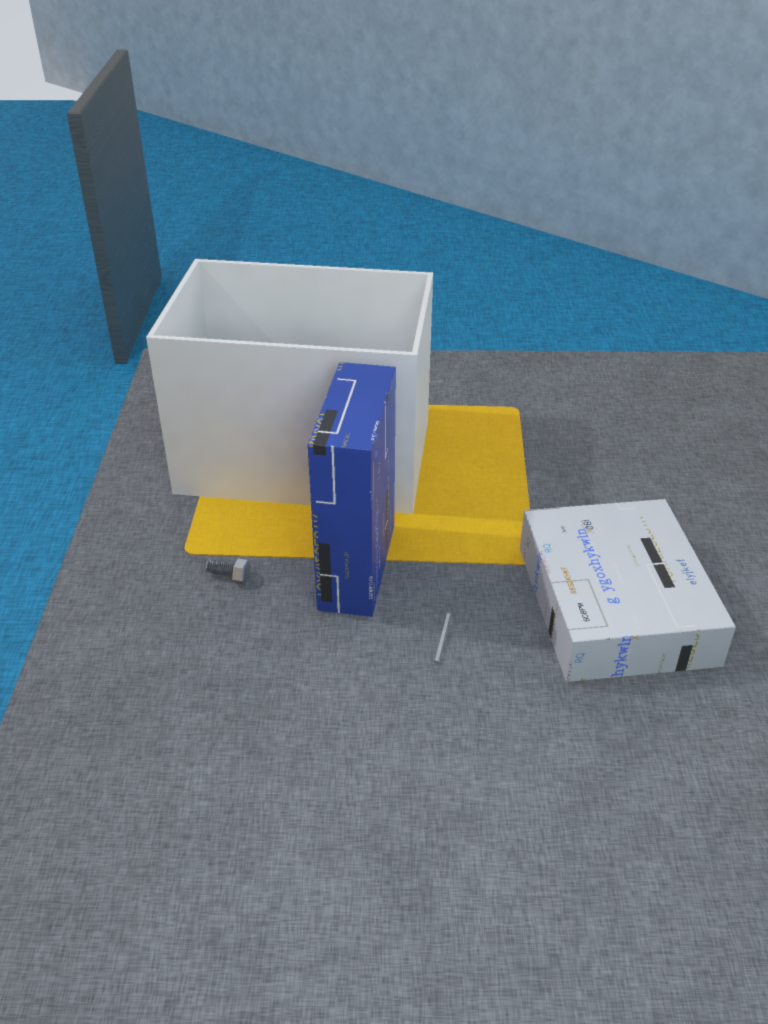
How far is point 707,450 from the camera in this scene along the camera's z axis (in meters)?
1.32

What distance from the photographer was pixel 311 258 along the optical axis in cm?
381.1

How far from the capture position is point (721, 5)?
317.4 centimetres

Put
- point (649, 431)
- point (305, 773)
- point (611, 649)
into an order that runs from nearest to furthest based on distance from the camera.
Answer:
point (305, 773) → point (611, 649) → point (649, 431)

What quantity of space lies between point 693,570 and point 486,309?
2566 millimetres

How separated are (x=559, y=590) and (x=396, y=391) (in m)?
0.28

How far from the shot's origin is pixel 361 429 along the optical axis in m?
0.96

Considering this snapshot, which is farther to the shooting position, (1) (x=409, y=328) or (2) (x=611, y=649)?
(1) (x=409, y=328)

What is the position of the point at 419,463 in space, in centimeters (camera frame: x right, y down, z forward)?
(4.5, -6.1, 126.3)

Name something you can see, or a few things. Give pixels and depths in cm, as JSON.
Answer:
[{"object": "bolt", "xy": [230, 569], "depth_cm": 111.3}]

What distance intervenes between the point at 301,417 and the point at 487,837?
0.51 meters

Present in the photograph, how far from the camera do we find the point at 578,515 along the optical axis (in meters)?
1.12

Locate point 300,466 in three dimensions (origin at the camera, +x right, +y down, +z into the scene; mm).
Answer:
(-99, -54, 1190)

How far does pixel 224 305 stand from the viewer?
1.29 meters

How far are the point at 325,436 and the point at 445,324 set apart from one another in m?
2.54

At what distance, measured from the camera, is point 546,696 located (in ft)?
3.26

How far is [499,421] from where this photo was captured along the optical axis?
1369 millimetres
